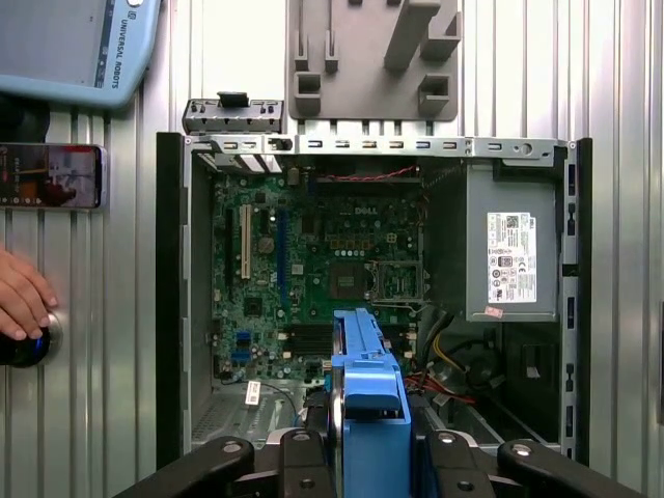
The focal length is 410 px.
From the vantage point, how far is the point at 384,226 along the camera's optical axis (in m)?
0.49

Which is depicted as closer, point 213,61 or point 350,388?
point 350,388

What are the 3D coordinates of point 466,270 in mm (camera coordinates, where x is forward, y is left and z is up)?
(350, -115, -14)

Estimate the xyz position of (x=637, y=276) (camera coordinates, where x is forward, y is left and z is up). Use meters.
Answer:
(0.513, -0.387, -0.028)

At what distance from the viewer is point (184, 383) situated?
334 mm

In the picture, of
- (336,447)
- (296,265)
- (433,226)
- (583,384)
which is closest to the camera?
(336,447)

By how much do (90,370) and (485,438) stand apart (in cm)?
45.5

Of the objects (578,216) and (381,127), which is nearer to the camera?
(578,216)

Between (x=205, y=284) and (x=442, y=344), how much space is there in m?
0.29

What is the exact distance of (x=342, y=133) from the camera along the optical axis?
19.87 inches

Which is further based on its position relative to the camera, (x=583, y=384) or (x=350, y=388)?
(x=583, y=384)

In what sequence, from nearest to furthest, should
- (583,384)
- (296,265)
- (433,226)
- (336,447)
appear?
(336,447) → (583,384) → (433,226) → (296,265)

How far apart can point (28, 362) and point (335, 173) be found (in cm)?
41.2

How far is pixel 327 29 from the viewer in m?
0.50

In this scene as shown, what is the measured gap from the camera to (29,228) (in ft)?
1.62

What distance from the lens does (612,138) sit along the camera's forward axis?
513mm

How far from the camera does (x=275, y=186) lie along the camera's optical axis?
0.48 meters

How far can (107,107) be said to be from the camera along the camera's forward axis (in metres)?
0.47

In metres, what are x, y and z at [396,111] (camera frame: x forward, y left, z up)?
(0.501, -0.079, 0.174)

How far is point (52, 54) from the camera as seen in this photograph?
46.7 centimetres

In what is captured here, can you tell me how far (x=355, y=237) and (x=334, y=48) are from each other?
221mm

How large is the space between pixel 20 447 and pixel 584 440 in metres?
0.61

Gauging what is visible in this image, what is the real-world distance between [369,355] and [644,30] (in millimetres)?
610
